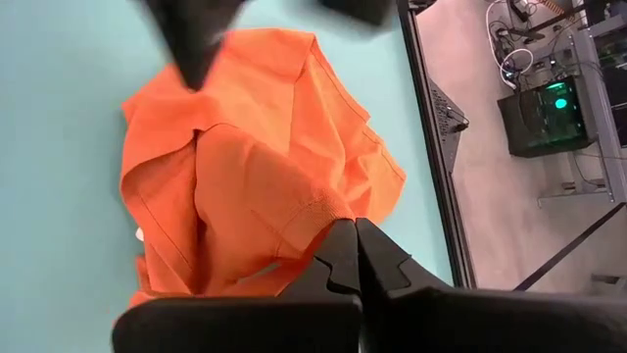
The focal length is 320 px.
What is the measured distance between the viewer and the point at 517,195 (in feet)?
8.508

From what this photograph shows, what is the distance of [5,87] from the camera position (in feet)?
0.748

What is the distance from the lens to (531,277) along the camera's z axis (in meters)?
2.523

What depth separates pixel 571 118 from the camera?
7.721 ft

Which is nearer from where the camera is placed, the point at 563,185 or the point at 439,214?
the point at 439,214

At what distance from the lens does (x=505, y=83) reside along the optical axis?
2784 millimetres

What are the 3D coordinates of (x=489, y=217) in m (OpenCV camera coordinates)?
(1.232, 0.280, 2.303)

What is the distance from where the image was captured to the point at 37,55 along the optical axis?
9.50 inches

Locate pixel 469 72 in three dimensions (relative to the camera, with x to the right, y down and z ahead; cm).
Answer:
(117.7, -83.1, 248.4)

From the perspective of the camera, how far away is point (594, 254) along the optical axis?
3.333 meters

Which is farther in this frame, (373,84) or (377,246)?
(373,84)

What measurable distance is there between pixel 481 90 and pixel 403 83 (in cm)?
241.0

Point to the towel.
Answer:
(323, 211)

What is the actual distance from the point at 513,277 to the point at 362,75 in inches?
99.56

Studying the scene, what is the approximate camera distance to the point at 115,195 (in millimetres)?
259

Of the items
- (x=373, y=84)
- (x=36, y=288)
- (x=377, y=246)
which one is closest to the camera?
(x=377, y=246)

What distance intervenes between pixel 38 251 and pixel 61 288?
0.031 metres

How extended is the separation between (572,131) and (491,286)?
4.286 ft
